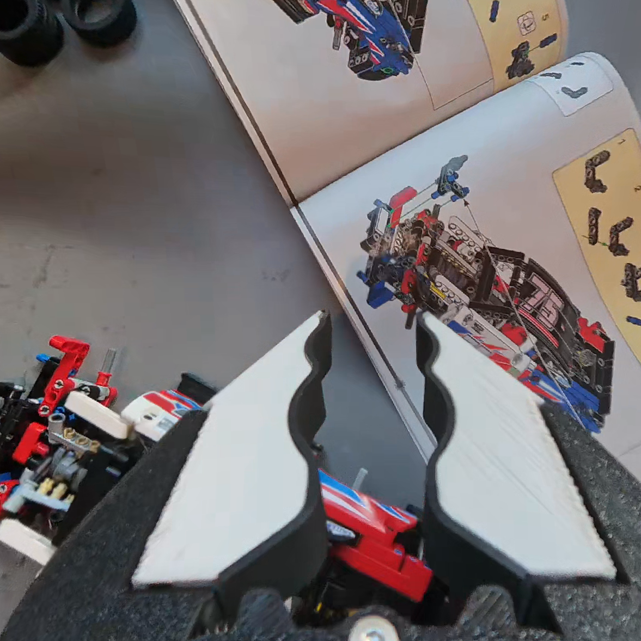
[request] Where along the depth axis is pixel (x=635, y=553), counting from the camera? A rough figure will do.
[reply] About 57 millimetres from the camera.
[request] How much deeper does pixel (x=86, y=352) sit in the image than the booklet seen at (x=505, y=279)? A rough figure will do.
[reply] 46 millimetres farther.
[request] Not the pixel distance, the real one: how far is the booklet seen at (x=505, y=279) from pixel (x=371, y=199)? A rough figure will do.
[reply] Approximately 90 millimetres.
[request] Pixel (x=371, y=199) is further than pixel (x=232, y=522) by how much? A rough figure will do.
[reply] Close to 181 millimetres.
[request] What depth does the camera see pixel (x=133, y=217) at? A rough figure will do.
[reply] The camera is 311 millimetres from pixel (x=133, y=217).
[request] How far apart are pixel (x=315, y=267) and pixel (x=226, y=232) in real space, point to point? A rough figure will do.
[reply] I get 62 millimetres.
[request] Length of the straight line joining pixel (x=133, y=217) and pixel (x=86, y=352)? A rough figure will do.
[reply] About 91 millimetres, straight-line.
